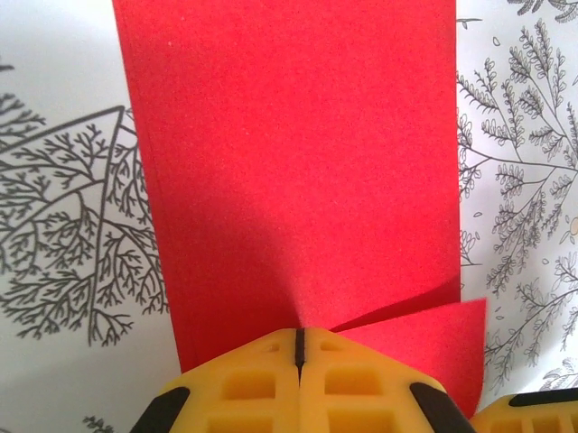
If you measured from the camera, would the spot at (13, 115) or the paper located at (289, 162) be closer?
the spot at (13, 115)
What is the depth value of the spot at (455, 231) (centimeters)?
12.2 centimeters
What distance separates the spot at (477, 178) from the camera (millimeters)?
125 millimeters
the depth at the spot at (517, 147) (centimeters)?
13.5 centimeters
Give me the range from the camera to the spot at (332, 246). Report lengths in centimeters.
9.7 centimeters
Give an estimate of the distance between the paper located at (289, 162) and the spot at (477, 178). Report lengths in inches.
3.0 inches
